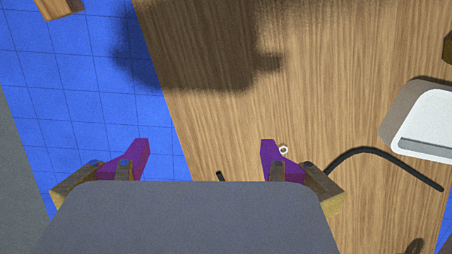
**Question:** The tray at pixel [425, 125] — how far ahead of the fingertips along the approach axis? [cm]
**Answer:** 9.8

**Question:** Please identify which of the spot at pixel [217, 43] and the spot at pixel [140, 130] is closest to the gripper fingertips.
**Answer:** spot at pixel [217, 43]

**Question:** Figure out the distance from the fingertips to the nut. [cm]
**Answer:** 14.9

